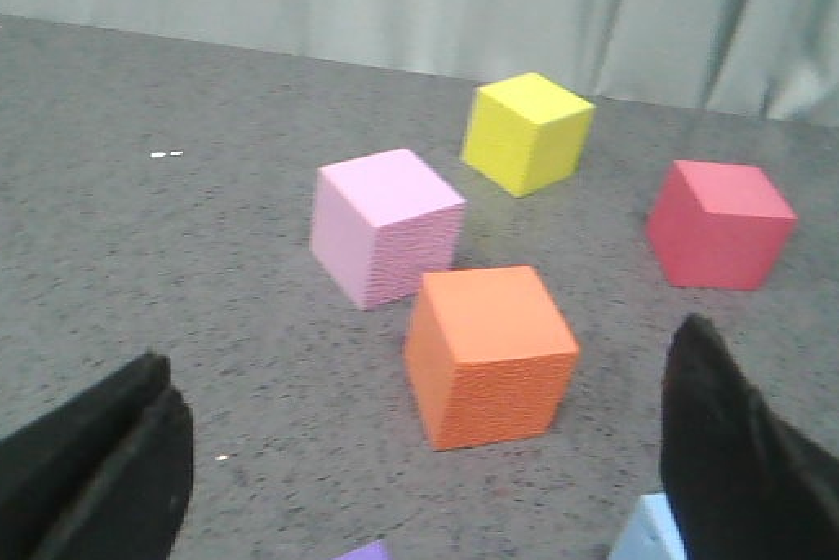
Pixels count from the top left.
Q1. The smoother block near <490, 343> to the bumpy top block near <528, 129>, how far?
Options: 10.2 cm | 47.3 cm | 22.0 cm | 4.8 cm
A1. 22.0 cm

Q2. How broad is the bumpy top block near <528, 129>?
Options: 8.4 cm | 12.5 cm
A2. 8.4 cm

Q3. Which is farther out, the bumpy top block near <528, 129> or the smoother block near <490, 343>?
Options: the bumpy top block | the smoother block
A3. the bumpy top block

